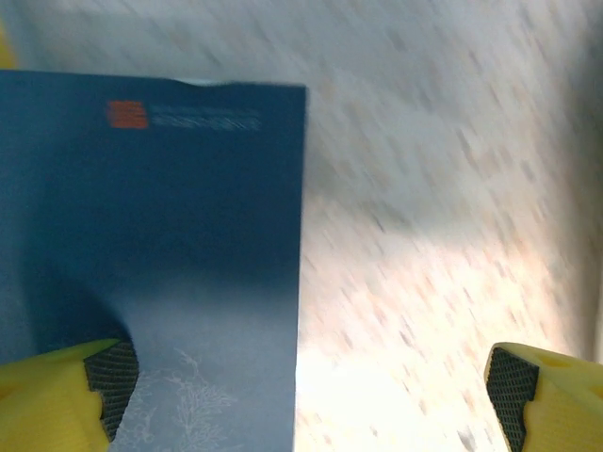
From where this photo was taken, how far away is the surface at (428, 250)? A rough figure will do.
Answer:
Approximately 12 cm
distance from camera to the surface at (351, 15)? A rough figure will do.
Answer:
Approximately 10 cm
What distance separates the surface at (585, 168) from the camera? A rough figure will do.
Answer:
Approximately 12 cm
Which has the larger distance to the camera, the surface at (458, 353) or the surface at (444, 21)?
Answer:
The surface at (458, 353)
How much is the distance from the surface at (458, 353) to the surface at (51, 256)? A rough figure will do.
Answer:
Approximately 13 cm
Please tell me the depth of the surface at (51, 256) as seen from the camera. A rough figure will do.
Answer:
Approximately 10 cm
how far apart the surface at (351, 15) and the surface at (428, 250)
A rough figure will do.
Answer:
Approximately 7 cm
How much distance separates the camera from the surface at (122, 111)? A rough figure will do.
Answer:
Approximately 9 cm
